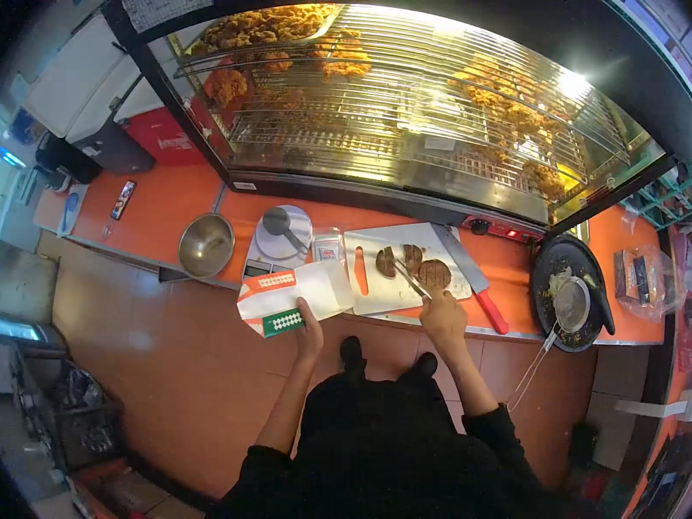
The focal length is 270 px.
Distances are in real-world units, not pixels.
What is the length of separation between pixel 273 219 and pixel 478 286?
0.53 m

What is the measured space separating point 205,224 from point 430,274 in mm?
597

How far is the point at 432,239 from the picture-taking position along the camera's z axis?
2.112 ft

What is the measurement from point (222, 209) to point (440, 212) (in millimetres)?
612

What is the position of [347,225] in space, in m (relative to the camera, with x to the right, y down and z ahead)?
(0.004, -0.084, 0.667)

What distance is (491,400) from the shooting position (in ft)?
1.14

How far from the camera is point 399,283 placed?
62.0 centimetres

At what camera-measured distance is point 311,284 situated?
1.743 ft

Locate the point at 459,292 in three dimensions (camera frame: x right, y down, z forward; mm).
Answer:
(276, 80, 606)

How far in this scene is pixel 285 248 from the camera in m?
0.62

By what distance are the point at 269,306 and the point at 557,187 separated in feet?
2.12

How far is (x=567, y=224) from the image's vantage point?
448 mm

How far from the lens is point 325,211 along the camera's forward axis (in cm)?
70.4

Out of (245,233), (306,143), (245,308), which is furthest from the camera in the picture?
(245,233)

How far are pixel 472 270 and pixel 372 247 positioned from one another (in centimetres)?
26.3

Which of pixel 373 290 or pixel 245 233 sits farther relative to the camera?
pixel 245 233

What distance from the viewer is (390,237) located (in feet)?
2.12

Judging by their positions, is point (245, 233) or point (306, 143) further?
point (245, 233)

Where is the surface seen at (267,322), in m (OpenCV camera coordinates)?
(-0.132, 0.104, 0.423)

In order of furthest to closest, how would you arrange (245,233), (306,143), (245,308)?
(245,233) → (306,143) → (245,308)

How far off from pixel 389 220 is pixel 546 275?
468 millimetres

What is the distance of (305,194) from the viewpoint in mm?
753
